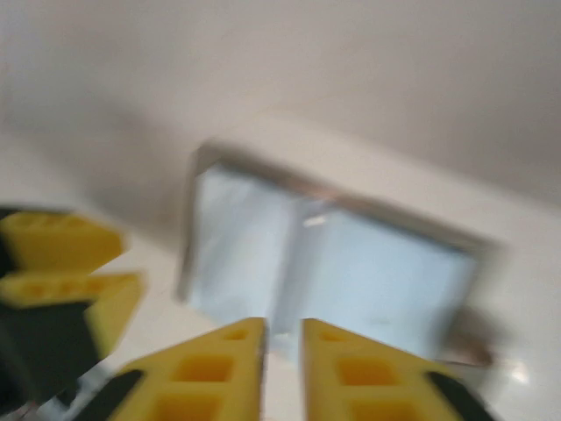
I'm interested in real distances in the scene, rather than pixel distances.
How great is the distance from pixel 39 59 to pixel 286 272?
0.839 ft

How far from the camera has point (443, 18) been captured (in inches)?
5.29

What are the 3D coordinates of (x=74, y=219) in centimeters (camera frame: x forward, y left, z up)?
(20.5, 12.2, -0.5)

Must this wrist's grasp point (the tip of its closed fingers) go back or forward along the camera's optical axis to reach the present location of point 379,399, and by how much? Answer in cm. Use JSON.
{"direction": "back", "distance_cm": 3.6}

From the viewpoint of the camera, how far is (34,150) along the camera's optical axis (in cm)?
29.0

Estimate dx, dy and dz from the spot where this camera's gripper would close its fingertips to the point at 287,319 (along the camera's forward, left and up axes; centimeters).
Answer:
(9.0, -0.3, -2.5)

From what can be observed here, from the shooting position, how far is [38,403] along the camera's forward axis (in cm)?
15.4

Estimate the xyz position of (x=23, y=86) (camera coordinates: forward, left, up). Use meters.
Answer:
(0.281, 0.211, 0.102)

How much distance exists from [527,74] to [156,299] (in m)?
0.246

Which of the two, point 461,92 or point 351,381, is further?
point 461,92

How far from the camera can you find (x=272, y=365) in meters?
0.208

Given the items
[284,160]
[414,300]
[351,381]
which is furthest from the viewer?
[284,160]

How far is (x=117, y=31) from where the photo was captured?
0.219m

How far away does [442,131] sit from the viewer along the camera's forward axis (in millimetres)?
142

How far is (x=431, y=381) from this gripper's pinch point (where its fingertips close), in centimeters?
4.2

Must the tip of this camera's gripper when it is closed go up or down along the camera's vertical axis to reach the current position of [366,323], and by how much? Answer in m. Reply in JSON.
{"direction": "down", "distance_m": 0.020}

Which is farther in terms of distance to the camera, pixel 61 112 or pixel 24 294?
pixel 61 112

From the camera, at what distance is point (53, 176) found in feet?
0.932

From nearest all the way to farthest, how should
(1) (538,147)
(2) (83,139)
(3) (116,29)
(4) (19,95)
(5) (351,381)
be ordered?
1. (5) (351,381)
2. (1) (538,147)
3. (3) (116,29)
4. (2) (83,139)
5. (4) (19,95)

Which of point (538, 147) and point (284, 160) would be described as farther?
point (284, 160)

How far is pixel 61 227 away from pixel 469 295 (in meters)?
0.213

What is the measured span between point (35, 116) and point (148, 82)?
136 mm

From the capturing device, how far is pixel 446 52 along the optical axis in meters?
0.136

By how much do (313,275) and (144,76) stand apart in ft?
0.527

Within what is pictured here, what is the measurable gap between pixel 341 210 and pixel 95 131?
0.190 meters

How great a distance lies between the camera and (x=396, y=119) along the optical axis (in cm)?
15.0

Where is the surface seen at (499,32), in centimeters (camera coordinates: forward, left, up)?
(12.7, -8.2, 6.7)
